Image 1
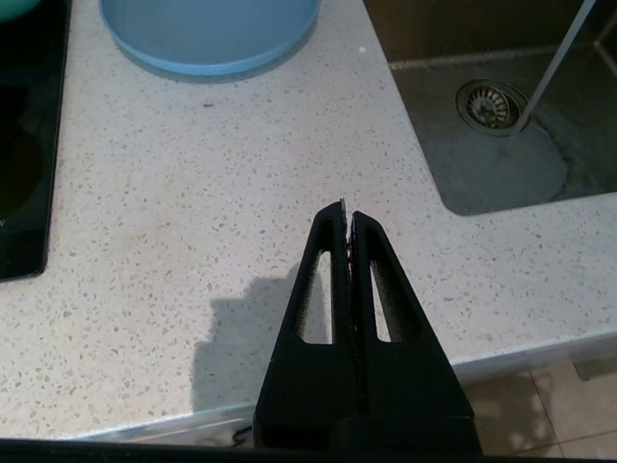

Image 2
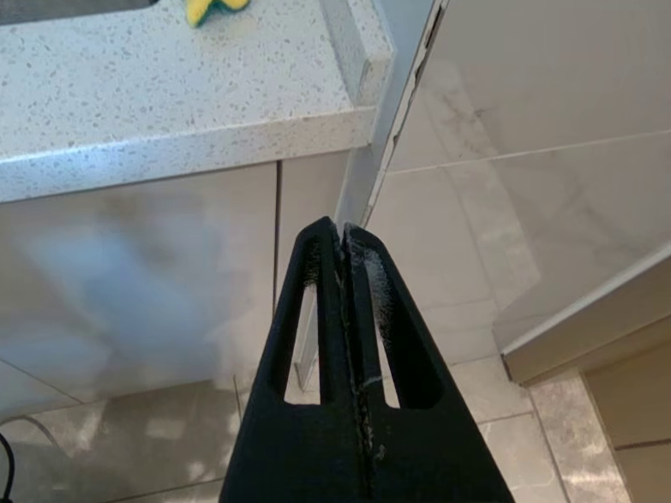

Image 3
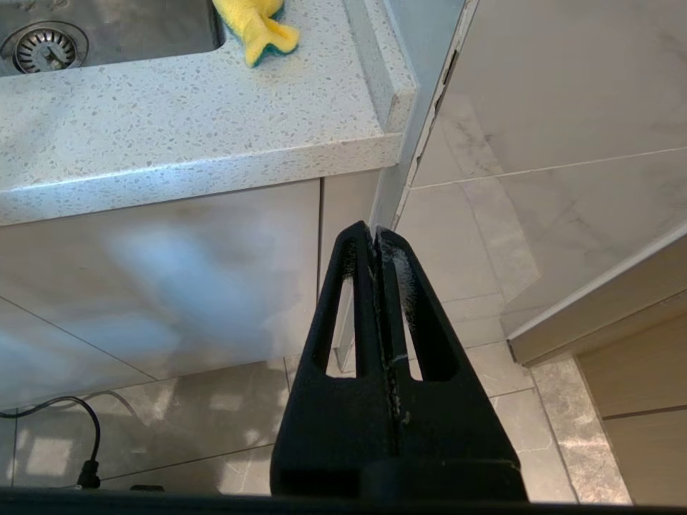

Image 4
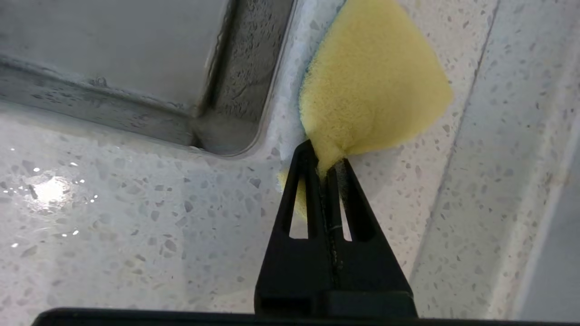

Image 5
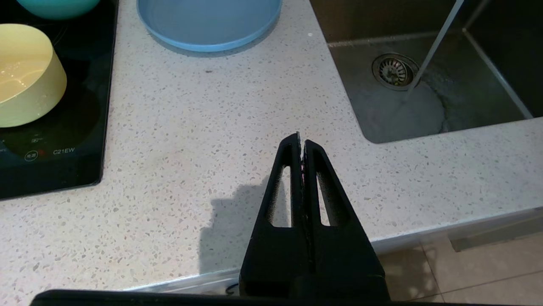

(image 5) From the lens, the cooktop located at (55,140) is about 11.6 in away.
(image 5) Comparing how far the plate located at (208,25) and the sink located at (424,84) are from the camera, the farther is the sink.
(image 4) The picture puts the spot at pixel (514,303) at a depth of 4.7 in.
